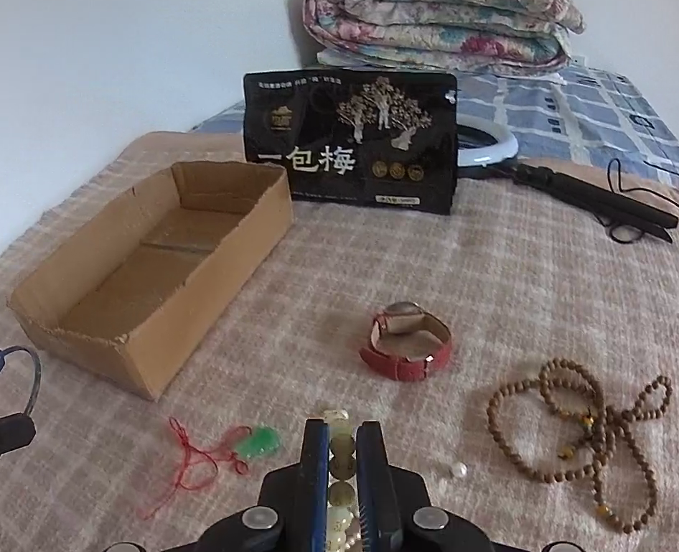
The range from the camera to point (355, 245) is 16.8 in.
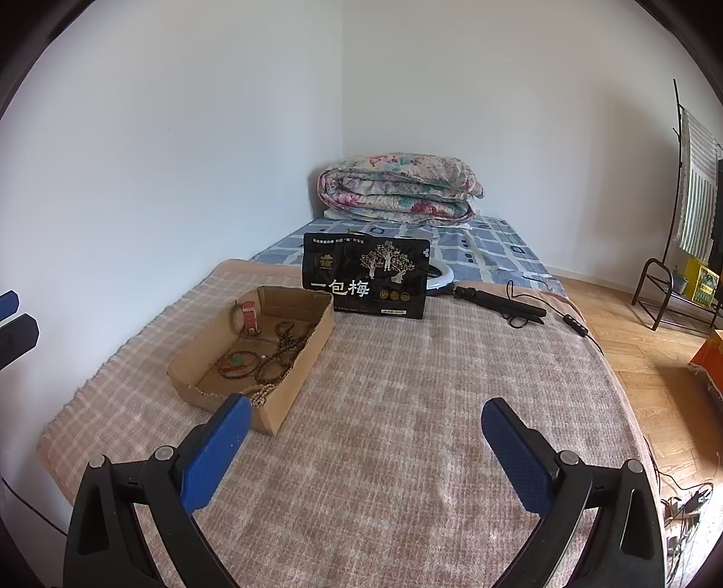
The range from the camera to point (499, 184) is 54.8 in.
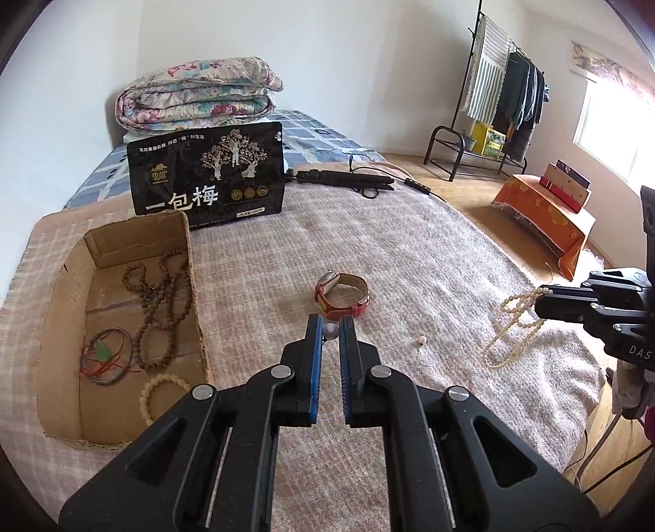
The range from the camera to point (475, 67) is 48.6 in.
